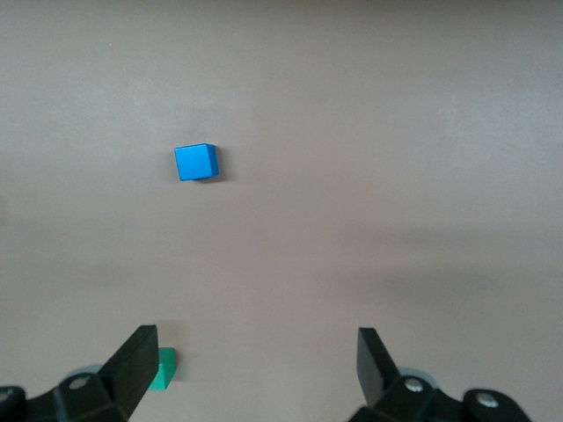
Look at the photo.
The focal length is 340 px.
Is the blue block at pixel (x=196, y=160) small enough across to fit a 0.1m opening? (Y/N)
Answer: Y
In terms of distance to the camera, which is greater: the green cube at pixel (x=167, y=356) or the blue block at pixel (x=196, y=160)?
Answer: The farther one is the green cube.
